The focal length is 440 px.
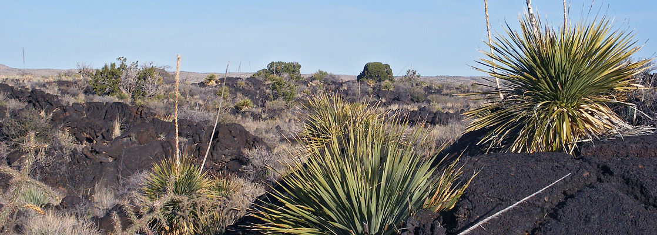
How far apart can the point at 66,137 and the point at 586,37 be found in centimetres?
1146

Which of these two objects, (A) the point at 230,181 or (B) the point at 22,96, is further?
(B) the point at 22,96

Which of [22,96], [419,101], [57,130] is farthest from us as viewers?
[419,101]

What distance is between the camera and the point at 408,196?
3.45 meters

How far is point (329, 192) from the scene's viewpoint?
150 inches

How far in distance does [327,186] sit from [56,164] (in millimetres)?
8511

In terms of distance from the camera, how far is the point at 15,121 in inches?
451

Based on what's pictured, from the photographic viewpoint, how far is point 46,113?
44.6ft

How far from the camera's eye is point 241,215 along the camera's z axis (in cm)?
615

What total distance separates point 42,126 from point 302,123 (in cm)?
722

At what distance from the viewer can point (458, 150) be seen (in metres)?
6.74

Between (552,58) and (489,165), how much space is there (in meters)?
1.96

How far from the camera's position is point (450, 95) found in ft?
102

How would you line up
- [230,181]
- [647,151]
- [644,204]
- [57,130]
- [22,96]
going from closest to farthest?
1. [644,204]
2. [647,151]
3. [230,181]
4. [57,130]
5. [22,96]

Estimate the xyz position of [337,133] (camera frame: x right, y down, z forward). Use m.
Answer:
(0.15, 0.29, 7.81)

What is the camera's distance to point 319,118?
8.40 metres

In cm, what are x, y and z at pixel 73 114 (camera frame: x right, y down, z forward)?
(-759, -10, 1313)

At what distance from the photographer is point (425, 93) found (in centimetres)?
3130

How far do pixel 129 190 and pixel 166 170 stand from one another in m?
3.41

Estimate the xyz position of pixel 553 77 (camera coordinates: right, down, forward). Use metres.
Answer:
(2.70, -0.48, 5.30)

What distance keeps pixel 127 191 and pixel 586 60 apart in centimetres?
830

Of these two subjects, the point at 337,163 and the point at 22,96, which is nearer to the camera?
the point at 337,163

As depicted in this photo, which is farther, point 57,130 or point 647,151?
point 57,130
